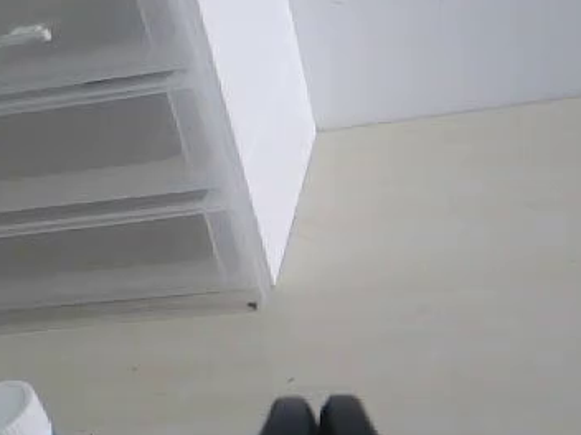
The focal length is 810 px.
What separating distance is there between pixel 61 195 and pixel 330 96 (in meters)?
0.264

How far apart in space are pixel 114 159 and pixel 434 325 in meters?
0.206

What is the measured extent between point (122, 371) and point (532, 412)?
8.90 inches

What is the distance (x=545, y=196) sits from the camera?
528 millimetres

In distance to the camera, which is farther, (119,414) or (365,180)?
(365,180)

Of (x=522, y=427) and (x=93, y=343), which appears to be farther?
(x=93, y=343)

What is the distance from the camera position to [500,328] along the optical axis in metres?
0.423

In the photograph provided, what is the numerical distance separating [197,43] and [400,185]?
0.695 ft

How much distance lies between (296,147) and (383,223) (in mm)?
104

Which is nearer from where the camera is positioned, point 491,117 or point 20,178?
point 20,178

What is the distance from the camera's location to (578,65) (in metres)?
0.633

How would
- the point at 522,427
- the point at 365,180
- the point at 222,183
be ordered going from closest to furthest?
the point at 522,427 < the point at 222,183 < the point at 365,180

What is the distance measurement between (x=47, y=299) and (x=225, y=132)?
17.5 centimetres

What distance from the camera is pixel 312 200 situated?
59.2 cm

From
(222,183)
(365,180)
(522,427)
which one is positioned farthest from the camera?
(365,180)

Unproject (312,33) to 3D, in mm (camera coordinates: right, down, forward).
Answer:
(18, -146, 649)

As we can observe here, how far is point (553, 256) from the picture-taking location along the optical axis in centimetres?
46.8

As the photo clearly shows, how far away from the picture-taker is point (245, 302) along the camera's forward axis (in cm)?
49.4

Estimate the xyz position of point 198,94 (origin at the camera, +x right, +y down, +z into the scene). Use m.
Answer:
(-0.049, -0.066, 0.439)

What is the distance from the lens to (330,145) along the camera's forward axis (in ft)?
2.191

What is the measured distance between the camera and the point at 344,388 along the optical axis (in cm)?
40.9

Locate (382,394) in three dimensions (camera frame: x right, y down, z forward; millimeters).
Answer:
(45, 88, 398)

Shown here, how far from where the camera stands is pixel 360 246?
0.523 m
